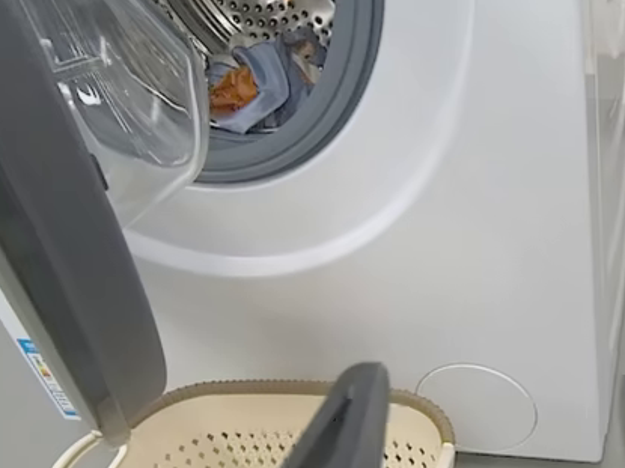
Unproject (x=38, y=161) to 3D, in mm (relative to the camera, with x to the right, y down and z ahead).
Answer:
(-84, -22, 258)

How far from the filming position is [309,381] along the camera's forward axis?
63.8cm

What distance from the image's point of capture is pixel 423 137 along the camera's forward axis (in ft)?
1.613

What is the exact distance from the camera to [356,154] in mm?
523

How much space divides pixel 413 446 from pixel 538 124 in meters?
0.266

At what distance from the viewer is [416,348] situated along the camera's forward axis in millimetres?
572

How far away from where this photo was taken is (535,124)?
437 mm

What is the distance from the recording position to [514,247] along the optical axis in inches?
19.21

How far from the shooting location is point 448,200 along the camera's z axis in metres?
0.491

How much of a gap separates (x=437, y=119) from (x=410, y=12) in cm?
6.9

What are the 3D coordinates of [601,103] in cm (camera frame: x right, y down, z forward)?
(19.6, -9.1, 48.2)

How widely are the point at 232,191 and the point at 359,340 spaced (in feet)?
0.492

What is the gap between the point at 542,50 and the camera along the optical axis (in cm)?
41.3

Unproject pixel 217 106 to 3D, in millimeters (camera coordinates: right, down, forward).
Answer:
(-76, -108, 663)

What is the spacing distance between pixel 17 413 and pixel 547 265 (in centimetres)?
64.5

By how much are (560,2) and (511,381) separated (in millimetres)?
289

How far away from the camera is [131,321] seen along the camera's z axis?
30.0cm

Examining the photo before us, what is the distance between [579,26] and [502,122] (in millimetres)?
75
